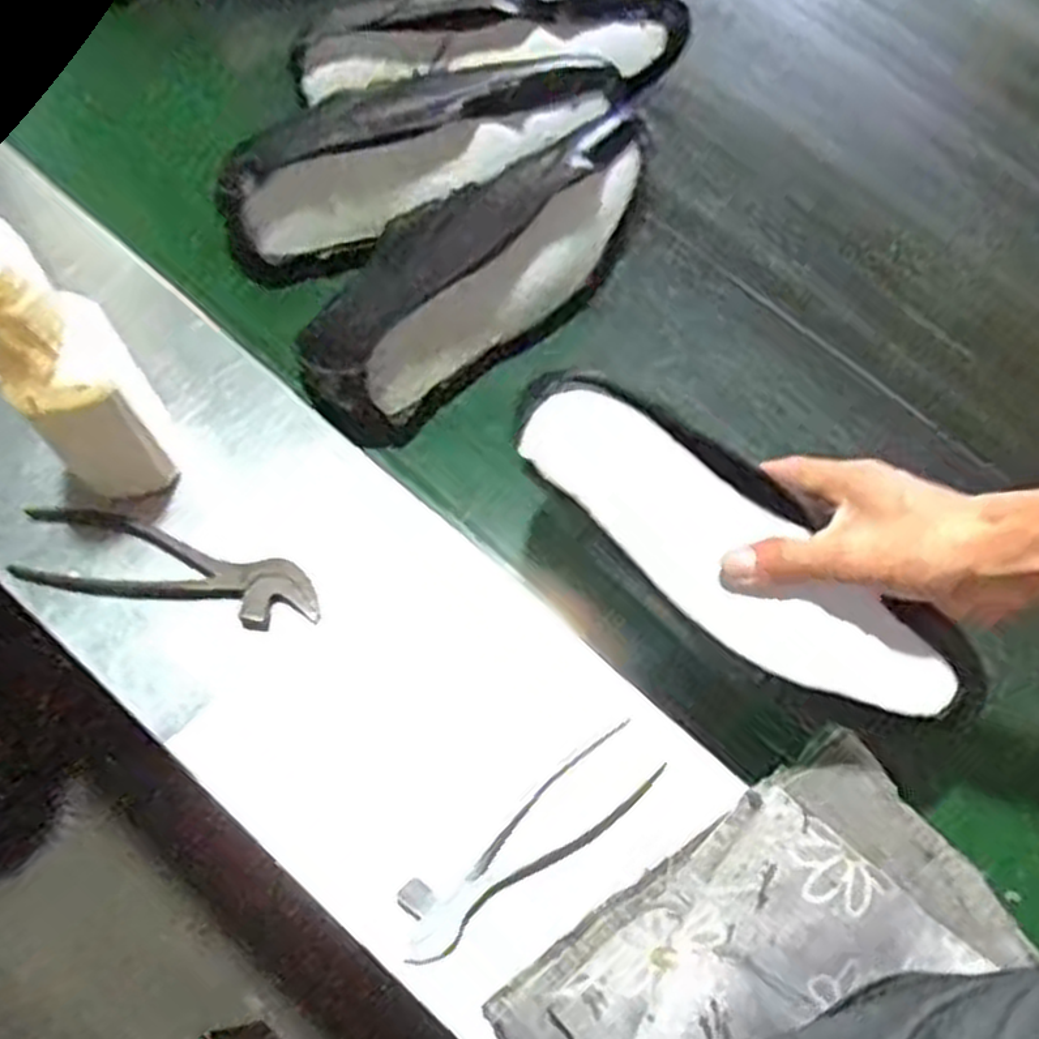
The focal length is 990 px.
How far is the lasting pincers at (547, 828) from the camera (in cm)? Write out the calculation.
Edges: (404, 962), (661, 759)
True size ≈ 19.1 cm
Size in pixels = sqrt((661 - 404)^2 + (962 - 759)^2) = 328 px
Distance = focal length * true size / size in pixels = 990 * 19.1 / 328 = 57.6 cm
